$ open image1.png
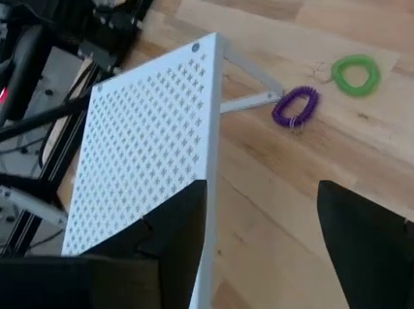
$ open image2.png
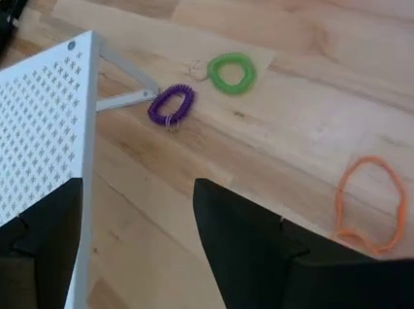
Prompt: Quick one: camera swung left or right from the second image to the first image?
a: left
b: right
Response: a: left

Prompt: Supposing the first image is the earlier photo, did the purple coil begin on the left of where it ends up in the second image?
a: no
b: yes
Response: a: no

